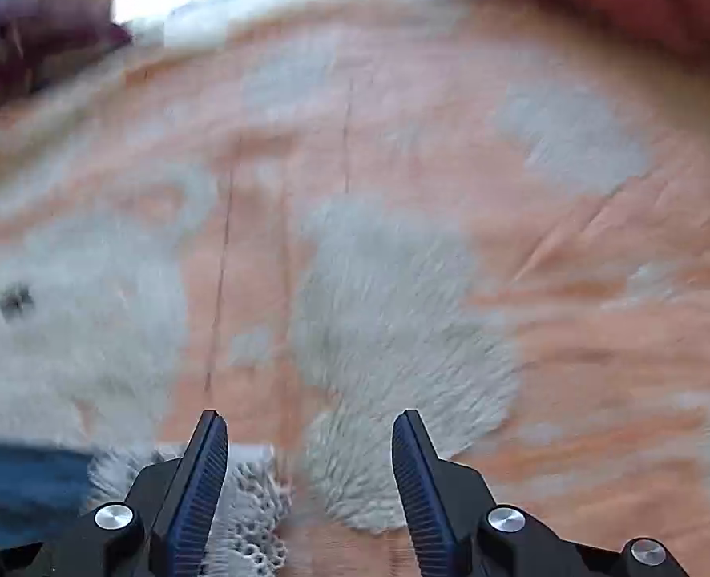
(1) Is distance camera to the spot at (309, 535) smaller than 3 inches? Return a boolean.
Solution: False
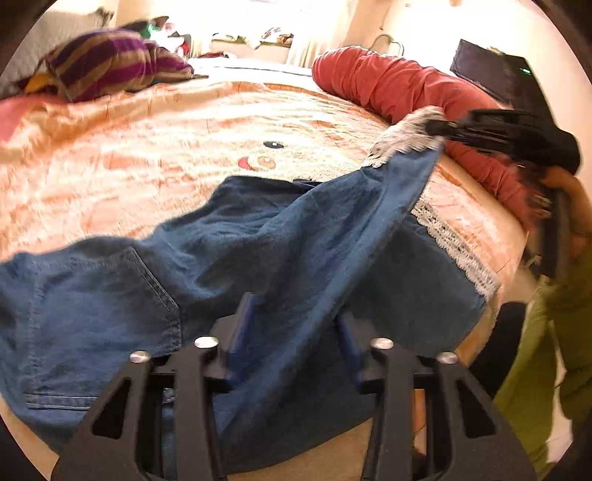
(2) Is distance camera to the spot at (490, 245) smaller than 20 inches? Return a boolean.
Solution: True
